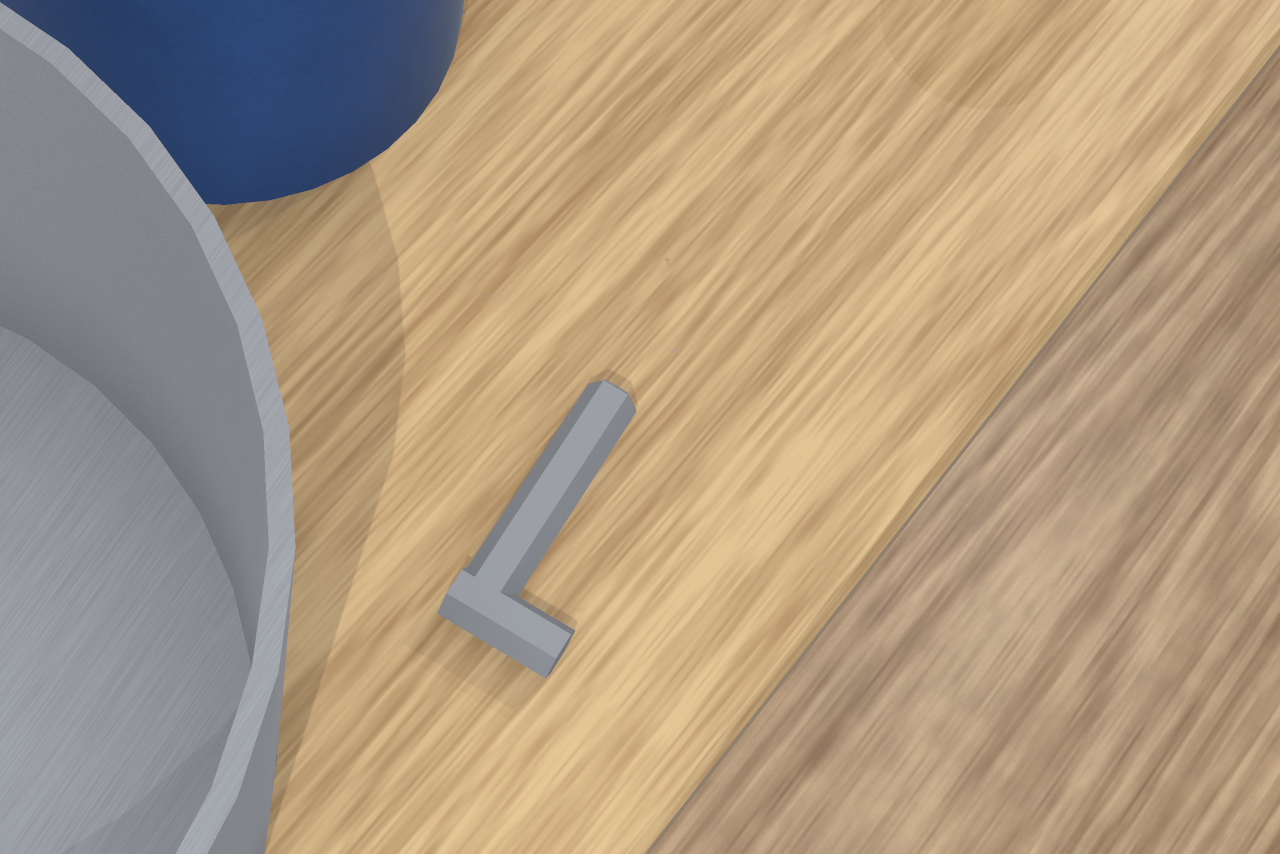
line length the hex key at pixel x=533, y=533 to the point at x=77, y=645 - 2.8 inches
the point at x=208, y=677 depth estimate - 13.2 inches
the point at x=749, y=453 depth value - 14.5 inches
